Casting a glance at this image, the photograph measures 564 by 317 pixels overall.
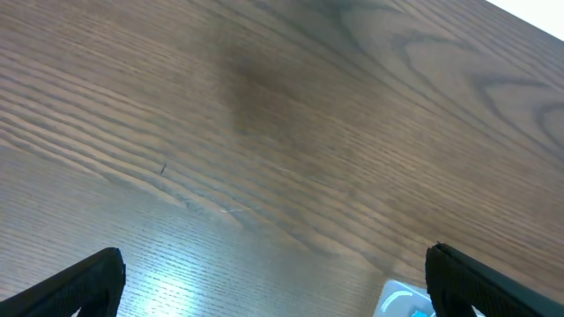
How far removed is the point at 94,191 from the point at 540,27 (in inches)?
21.79

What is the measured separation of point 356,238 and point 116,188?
0.25m

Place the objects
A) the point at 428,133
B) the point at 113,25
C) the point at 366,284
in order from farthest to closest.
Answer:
1. the point at 428,133
2. the point at 366,284
3. the point at 113,25

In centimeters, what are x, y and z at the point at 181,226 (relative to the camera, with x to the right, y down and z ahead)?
(-10.0, 6.6, 27.8)

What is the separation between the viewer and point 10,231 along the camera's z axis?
0.828ft

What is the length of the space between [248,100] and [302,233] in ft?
0.49

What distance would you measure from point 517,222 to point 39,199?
518mm

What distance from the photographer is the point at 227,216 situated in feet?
0.94

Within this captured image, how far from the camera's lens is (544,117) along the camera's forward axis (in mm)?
360

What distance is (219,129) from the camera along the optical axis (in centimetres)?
28.9

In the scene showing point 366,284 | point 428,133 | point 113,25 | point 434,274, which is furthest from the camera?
point 428,133

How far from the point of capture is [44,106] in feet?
0.86

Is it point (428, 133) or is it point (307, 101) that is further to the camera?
point (428, 133)

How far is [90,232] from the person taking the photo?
264 mm

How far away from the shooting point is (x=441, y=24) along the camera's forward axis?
1.116 feet

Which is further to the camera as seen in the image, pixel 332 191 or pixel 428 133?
pixel 428 133

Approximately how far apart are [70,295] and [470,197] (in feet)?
1.25

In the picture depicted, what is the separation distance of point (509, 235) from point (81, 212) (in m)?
0.47

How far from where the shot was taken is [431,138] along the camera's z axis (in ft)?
1.08

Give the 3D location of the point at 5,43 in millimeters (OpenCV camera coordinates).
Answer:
(-253, -105, 258)

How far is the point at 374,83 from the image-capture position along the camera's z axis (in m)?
0.32

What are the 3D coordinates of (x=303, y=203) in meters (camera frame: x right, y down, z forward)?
(0.020, 0.047, 0.301)
